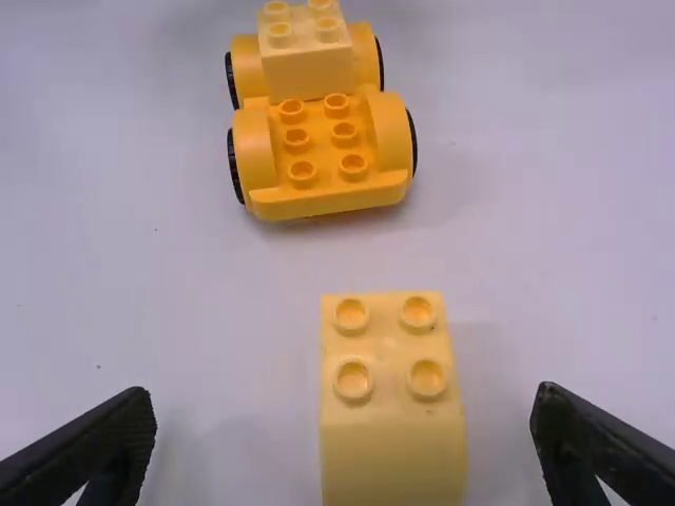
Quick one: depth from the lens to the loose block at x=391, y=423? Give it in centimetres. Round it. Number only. 9
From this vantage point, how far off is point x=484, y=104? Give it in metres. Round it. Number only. 0.19
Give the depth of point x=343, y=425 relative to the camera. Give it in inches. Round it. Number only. 3
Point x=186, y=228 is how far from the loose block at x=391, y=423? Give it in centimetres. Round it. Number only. 10
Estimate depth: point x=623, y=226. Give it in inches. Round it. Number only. 6
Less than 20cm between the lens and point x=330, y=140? yes
